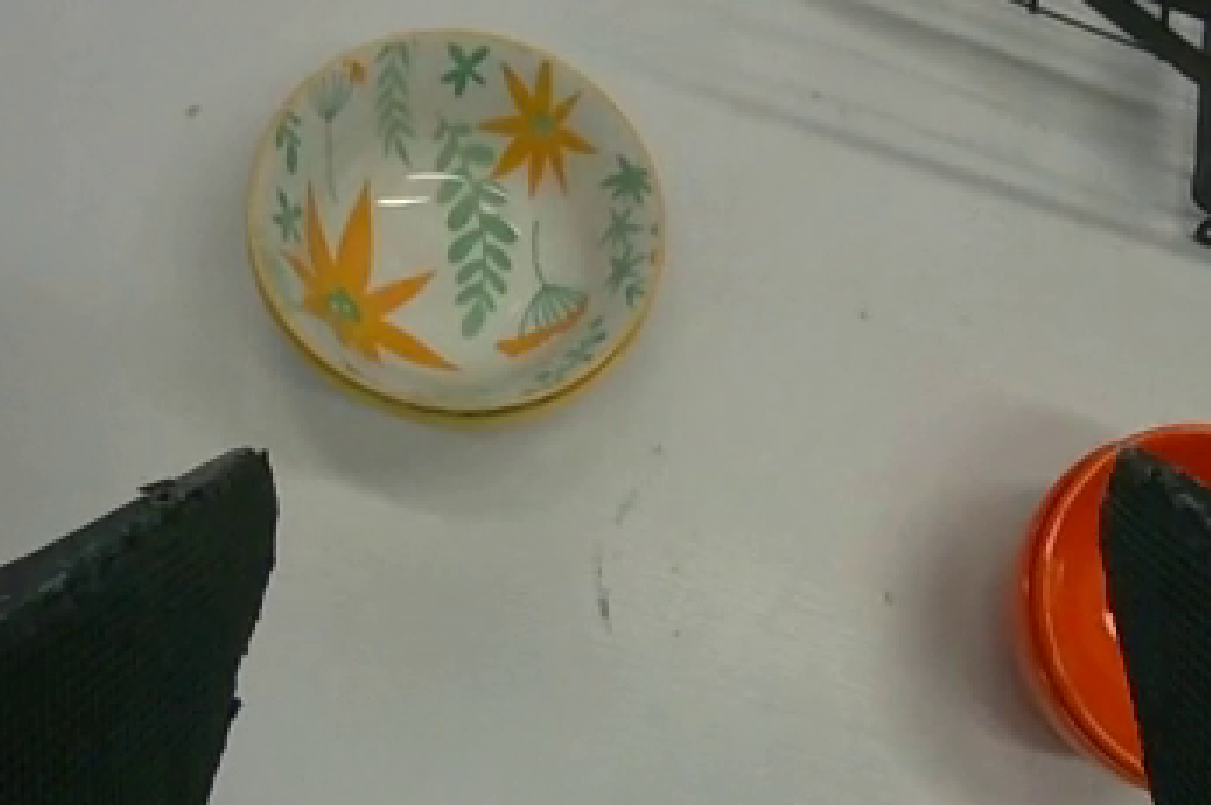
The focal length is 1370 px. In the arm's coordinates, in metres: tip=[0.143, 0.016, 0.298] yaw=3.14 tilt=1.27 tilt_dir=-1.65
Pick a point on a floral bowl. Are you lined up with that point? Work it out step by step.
Floral bowl: at (456, 201)
Where the gripper would land if lowered straight down: (470, 779)
Gap right in the picture: about -0.020 m
Gap up in the picture: about 0.176 m
Picture right, in the arm's axes = (cos(yaw), sin(yaw)) = (cos(3.14), sin(3.14)) = (-1.000, 0.002)
Picture up, in the arm's axes = (-sin(yaw), cos(yaw)) = (-0.002, -1.000)
Move = gap right * picture right + gap up * picture up = -0.020 * (-1.000, 0.002) + 0.176 * (-0.002, -1.000) = (0.020, -0.176) m
New position = tip + move = (0.143, 0.016) + (0.020, -0.176) = (0.163, -0.160) m
Length of the move = sqrt(0.020^2 + (-0.176)^2) = 0.177 m
Lined up (within 0.02 m)? 0.177 >= 0.02, so no
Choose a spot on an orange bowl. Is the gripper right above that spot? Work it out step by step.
Orange bowl: at (1069, 645)
Where the gripper would land if lowered straight down: (470, 779)
Gap right in the picture: about 0.177 m
Gap up in the picture: about 0.039 m
Picture right, in the arm's axes = (cos(yaw), sin(yaw)) = (cos(3.14), sin(3.14)) = (-1.000, 0.002)
Picture up, in the arm's axes = (-sin(yaw), cos(yaw)) = (-0.002, -1.000)
Move = gap right * picture right + gap up * picture up = 0.177 * (-1.000, 0.002) + 0.039 * (-0.002, -1.000) = (-0.177, -0.039) m
New position = tip + move = (0.143, 0.016) + (-0.177, -0.039) = (-0.034, -0.023) m
Length of the move = sqrt((-0.177)^2 + (-0.039)^2) = 0.181 m
Lined up (within 0.02 m)? 0.181 >= 0.02, so no
